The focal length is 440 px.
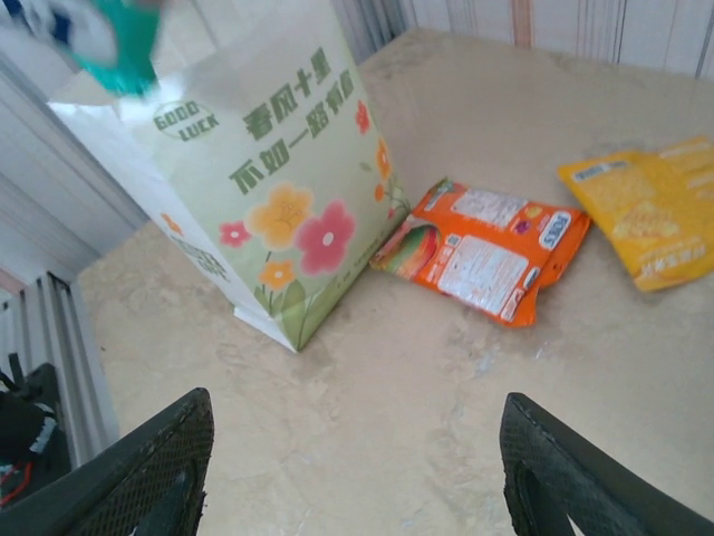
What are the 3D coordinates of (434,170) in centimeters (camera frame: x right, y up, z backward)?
(9.6, 11.4, -52.6)

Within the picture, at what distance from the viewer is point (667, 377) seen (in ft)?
0.999

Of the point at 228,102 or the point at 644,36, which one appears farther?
the point at 644,36

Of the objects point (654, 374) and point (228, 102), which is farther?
point (654, 374)

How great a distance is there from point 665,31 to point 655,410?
16.13 inches

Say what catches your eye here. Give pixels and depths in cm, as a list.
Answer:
- paper bag [257, 168]: 30.8 cm

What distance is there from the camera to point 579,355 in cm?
33.4

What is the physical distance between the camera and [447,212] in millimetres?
433

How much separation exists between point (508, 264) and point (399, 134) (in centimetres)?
28.8

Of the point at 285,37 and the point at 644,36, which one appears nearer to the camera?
the point at 285,37

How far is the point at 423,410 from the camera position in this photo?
0.351 metres

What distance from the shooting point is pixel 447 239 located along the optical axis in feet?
1.352

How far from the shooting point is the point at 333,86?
0.333m

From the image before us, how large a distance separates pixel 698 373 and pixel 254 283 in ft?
1.074

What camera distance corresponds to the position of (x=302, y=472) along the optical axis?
1.164ft

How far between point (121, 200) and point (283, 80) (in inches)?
21.10

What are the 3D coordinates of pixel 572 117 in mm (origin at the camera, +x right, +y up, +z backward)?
(249, 168, -497)

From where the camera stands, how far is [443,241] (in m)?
0.414
